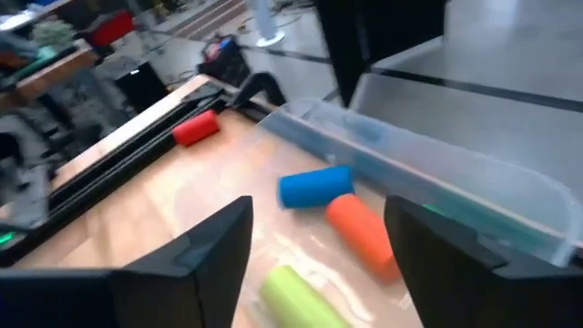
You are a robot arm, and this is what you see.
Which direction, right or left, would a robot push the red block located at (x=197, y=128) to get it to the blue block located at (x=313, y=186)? right
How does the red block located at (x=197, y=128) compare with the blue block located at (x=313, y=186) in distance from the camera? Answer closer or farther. farther
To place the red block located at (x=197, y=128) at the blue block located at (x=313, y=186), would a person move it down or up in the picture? down
